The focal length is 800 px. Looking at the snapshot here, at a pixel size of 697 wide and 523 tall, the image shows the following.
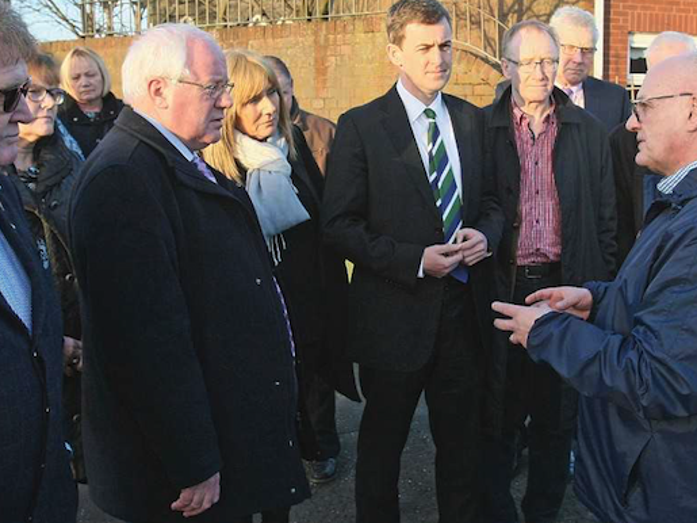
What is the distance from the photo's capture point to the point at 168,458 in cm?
207

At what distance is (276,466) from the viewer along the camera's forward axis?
7.66ft

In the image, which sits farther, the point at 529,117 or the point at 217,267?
the point at 529,117

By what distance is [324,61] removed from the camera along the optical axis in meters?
10.8

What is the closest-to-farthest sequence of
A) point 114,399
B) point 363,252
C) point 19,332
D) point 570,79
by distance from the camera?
1. point 19,332
2. point 114,399
3. point 363,252
4. point 570,79

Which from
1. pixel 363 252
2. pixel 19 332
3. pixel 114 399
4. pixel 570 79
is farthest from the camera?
pixel 570 79

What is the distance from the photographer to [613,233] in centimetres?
367

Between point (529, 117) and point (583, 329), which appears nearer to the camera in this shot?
point (583, 329)

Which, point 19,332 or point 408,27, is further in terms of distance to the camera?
point 408,27

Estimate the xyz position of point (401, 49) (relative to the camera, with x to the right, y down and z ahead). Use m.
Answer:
(0.22, -0.87, 3.24)

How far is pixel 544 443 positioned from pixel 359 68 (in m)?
7.78

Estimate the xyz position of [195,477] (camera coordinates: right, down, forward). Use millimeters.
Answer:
(-387, 549, 2083)

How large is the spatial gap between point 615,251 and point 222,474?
2228mm

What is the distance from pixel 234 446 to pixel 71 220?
30.0 inches

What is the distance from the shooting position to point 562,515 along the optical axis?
3932 mm

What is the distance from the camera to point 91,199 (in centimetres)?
208

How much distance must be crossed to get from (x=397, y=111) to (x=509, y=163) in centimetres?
64

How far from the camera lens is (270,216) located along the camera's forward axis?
3294 mm

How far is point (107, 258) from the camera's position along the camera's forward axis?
6.71ft

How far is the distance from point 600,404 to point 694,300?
1.47 feet

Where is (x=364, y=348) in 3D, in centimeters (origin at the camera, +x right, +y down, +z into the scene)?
(7, 35, 319)

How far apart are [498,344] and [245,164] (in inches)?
50.7

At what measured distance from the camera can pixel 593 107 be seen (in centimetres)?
463
